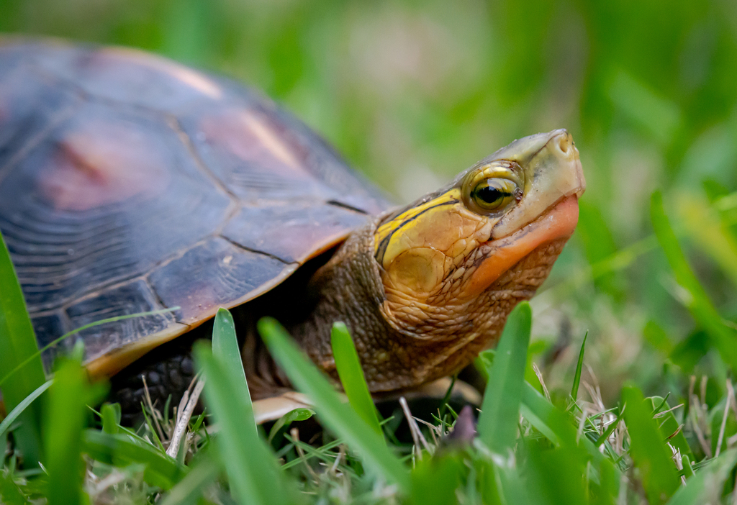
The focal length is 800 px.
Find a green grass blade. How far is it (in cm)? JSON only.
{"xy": [332, 406], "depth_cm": 10.3}
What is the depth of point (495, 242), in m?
0.130
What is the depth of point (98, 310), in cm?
14.3
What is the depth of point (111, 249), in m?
0.150
